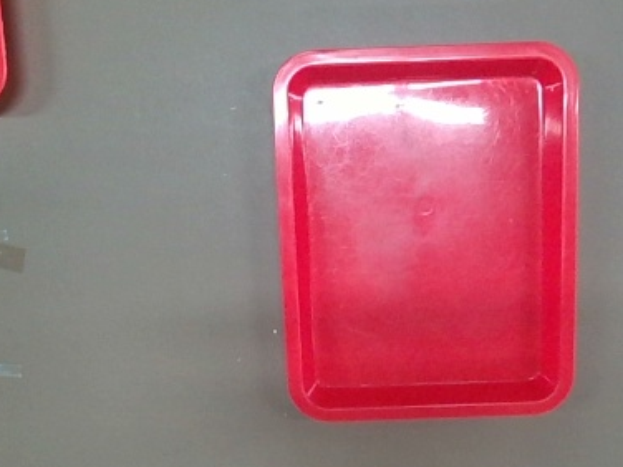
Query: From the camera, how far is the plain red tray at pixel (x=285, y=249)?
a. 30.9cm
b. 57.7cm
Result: b. 57.7cm
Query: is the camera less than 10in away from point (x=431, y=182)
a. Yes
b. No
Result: b. No
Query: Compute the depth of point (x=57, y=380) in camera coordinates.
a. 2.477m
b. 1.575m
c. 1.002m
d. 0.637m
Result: d. 0.637m
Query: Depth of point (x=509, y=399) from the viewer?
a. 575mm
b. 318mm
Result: a. 575mm
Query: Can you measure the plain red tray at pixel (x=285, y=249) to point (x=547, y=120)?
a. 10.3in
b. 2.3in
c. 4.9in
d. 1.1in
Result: a. 10.3in
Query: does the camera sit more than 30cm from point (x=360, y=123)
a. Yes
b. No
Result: a. Yes
